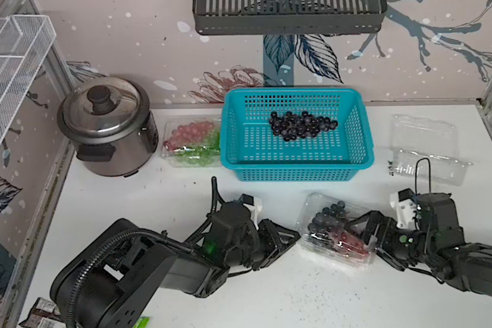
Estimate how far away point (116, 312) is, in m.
0.473
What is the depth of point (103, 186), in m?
1.072
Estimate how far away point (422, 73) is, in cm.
120.8
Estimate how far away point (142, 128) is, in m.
1.009
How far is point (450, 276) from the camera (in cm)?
68.3
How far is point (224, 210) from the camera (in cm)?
76.2
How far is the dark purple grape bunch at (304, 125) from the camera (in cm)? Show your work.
Physical size ≈ 18.0 cm
Opposite edges: (270, 125), (337, 125)
Size in pixels = 337 - 270 = 67 px
Focal length ≈ 430 px
Distance = focal length * physical size / size in pixels = 430 * 18.0 / 67 = 115.5 cm
